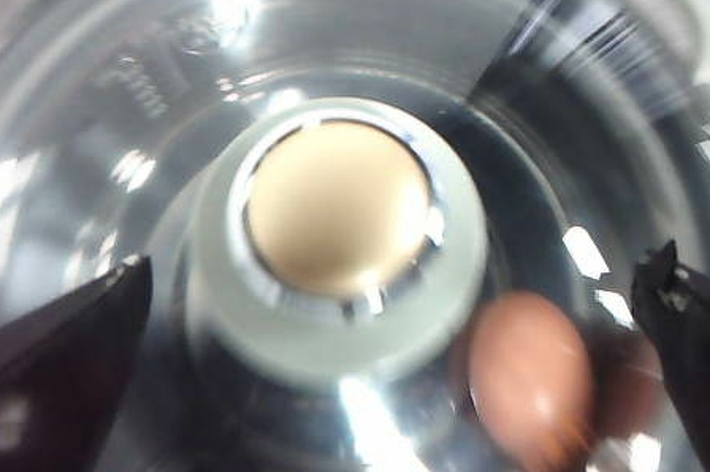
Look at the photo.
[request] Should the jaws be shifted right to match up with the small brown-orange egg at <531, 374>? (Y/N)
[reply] Y
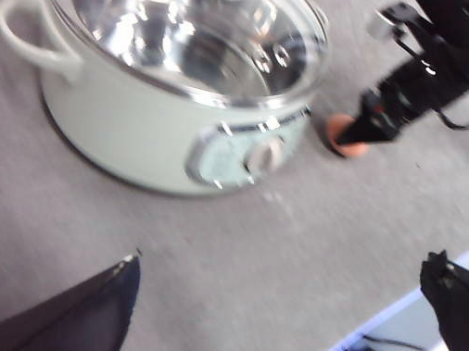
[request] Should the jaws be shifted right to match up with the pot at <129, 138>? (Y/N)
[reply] N
